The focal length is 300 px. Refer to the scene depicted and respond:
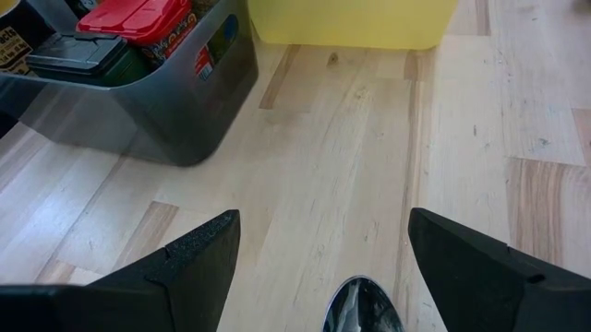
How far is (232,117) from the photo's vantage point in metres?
0.236

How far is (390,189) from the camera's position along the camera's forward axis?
18.4 cm

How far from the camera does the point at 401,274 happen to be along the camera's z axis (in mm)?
155

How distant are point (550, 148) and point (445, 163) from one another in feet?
0.214

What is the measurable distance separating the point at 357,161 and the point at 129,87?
0.461 ft

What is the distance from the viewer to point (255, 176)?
204 millimetres

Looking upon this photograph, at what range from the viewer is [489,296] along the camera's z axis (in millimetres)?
68

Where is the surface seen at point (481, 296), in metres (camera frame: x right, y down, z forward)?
(0.043, 0.030, 0.070)

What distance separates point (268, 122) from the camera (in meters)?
0.231

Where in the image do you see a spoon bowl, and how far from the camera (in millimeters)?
[363, 305], 130 millimeters

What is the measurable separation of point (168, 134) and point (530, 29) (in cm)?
30.1

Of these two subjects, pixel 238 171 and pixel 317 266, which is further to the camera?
pixel 238 171

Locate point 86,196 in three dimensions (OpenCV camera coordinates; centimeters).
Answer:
(-15.4, 2.0, 21.5)

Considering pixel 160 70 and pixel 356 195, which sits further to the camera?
pixel 356 195

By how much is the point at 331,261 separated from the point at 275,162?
78 millimetres

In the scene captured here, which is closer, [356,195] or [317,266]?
[317,266]

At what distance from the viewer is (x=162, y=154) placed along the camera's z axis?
0.209 m

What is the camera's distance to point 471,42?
25.0cm
